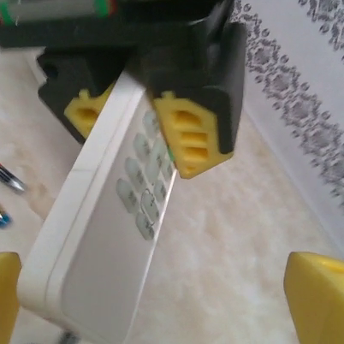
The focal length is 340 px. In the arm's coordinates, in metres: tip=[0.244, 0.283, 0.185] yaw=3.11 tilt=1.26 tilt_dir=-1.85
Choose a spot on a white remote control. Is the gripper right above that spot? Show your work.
White remote control: at (110, 216)
Where the gripper would land: (125, 284)
Gap right in the picture ≈ -0.016 m
Gap up in the picture ≈ 0.011 m
Picture right, in the arm's axes = (cos(yaw), sin(yaw)) = (cos(3.11), sin(3.11)) = (-1.000, 0.032)
Picture up, in the arm's axes = (-sin(yaw), cos(yaw)) = (-0.032, -1.000)
Move = gap right × picture right + gap up × picture up = -0.016 × (-1.000, 0.032) + 0.011 × (-0.032, -1.000) = (0.016, -0.012) m
New position = tip + move = (0.244, 0.283) + (0.016, -0.012) = (0.260, 0.271) m
Distance to move = √(0.016² + (-0.012)²) = 0.02000 m
Lined up (within 0.02 m)? 0.02000 ≥ 0.02, so no
